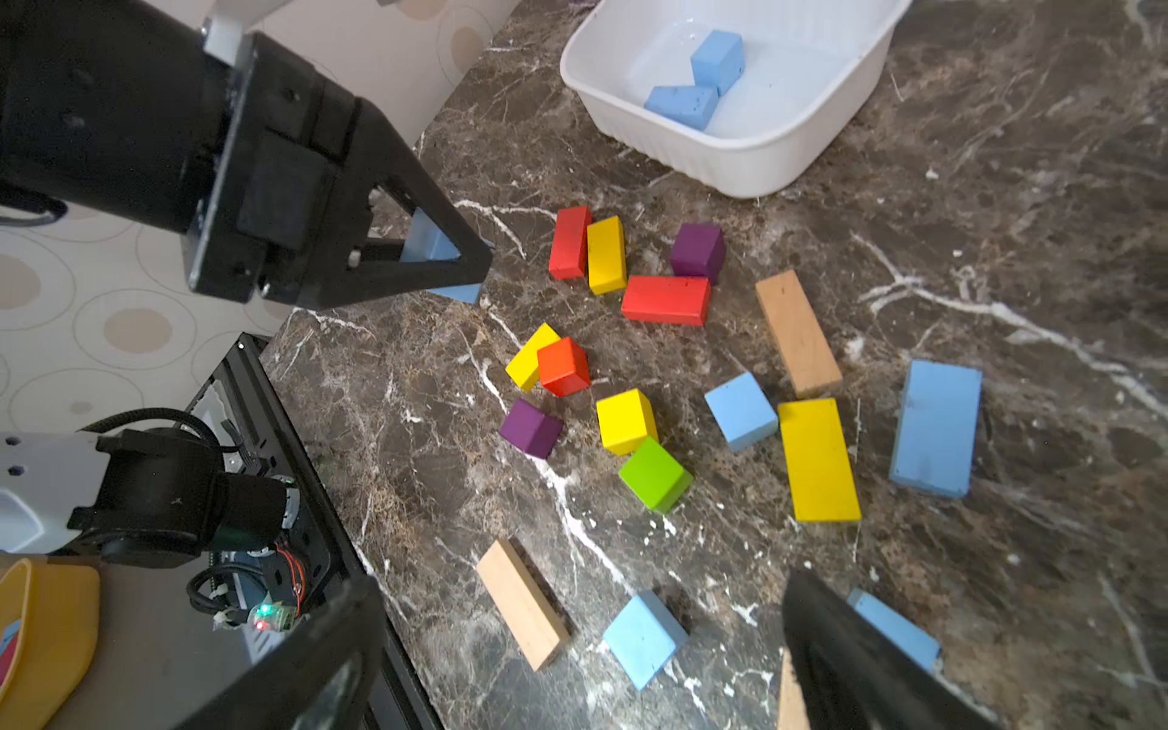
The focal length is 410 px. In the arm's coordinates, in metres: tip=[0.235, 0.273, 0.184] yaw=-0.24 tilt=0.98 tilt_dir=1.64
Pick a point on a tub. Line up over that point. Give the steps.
Tub: pixel (757, 156)
Where the gripper would land: (708, 583)
Error right in the picture: about 0.069 m
Error up in the picture: about 0.229 m
Picture right, in the arm's axes = (cos(yaw), sin(yaw)) = (cos(-0.24), sin(-0.24)) = (0.971, -0.238)
Picture up, in the arm's axes = (-sin(yaw), cos(yaw)) = (0.238, 0.971)
Move = error right * picture right + error up * picture up = 0.069 * (0.971, -0.238) + 0.229 * (0.238, 0.971) = (0.122, 0.206) m
Goal = tip + move = (0.235, 0.273) + (0.122, 0.206) = (0.357, 0.479) m
Length of the move = sqrt(0.122^2 + 0.206^2) = 0.239 m
Lined up before the move (within 0.02 m)? 0.239 >= 0.02, so no
